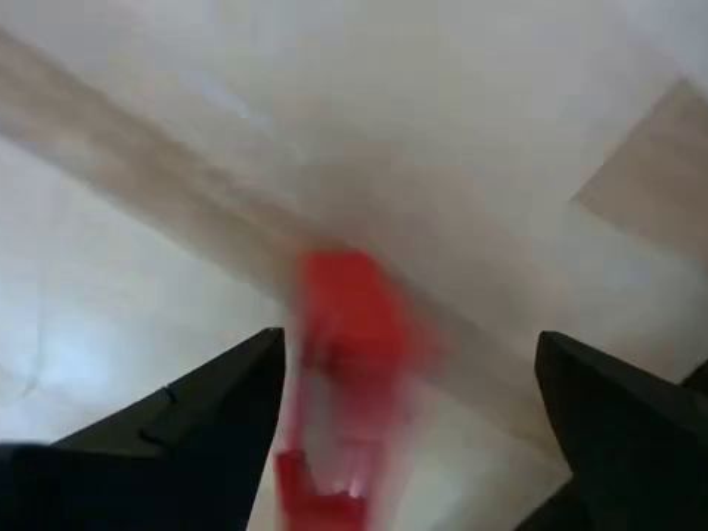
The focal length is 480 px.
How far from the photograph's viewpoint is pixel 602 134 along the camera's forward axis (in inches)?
3.84

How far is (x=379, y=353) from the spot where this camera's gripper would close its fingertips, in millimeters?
10

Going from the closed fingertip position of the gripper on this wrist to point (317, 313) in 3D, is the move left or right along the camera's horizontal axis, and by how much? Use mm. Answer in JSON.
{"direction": "left", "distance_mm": 22}

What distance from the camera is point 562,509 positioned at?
0.133 meters

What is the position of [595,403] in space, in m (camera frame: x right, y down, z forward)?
(0.042, 0.024, 0.083)

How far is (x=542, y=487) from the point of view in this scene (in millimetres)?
136

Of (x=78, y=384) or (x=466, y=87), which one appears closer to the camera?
(x=466, y=87)

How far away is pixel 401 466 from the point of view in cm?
13.4

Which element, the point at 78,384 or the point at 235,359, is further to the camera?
the point at 78,384

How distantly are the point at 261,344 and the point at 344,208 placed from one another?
0.111 ft

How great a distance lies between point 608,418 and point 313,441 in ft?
0.241

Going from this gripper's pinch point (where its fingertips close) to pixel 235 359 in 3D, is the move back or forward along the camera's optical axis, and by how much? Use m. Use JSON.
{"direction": "back", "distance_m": 0.020}

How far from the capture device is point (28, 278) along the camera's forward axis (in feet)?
0.374

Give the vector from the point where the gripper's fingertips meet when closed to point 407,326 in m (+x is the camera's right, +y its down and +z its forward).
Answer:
(-0.001, -0.004, 0.007)

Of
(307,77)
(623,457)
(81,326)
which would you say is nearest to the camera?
(623,457)

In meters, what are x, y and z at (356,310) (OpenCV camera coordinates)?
(0.001, 0.010, 0.110)

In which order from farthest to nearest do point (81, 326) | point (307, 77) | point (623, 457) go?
point (81, 326) > point (307, 77) > point (623, 457)

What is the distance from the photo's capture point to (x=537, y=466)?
0.133 metres

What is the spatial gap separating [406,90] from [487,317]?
5.6 cm

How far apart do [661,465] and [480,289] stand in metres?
0.053

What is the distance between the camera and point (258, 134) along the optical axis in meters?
0.100

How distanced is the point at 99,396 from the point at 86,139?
0.218ft

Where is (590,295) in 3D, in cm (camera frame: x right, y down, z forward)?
(5.6, 0.7, 11.2)

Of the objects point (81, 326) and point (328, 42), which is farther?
point (81, 326)

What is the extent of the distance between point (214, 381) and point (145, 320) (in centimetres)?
4.8

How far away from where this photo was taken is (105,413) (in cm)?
12.9

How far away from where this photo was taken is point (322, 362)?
116 millimetres
